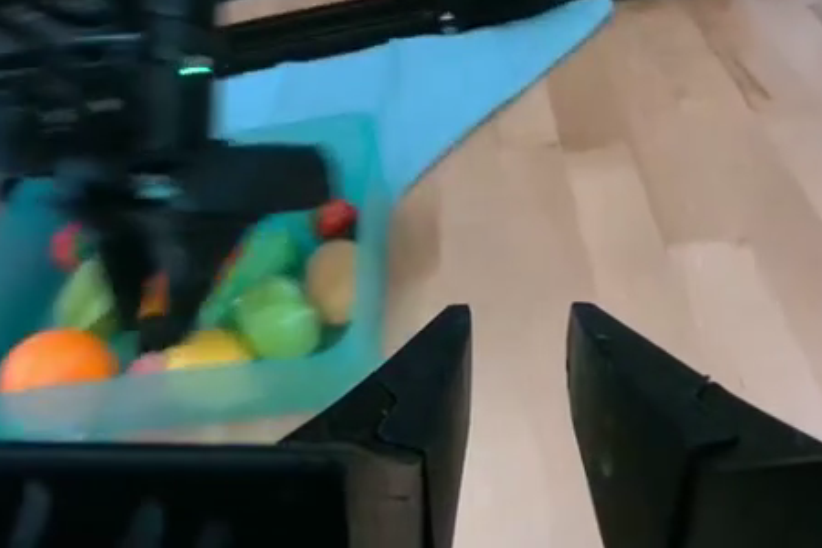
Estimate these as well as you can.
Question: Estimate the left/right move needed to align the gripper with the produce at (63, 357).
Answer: The TCP must translate sideways to align with the produce at (63, 357), by 9.2 inches left.

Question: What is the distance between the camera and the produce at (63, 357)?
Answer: Relative to the camera, the produce at (63, 357) sits at a depth of 12.7 inches.

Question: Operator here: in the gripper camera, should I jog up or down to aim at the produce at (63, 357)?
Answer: In the wrist camera image, pointing straight at the produce at (63, 357) requires the gripper to move down.

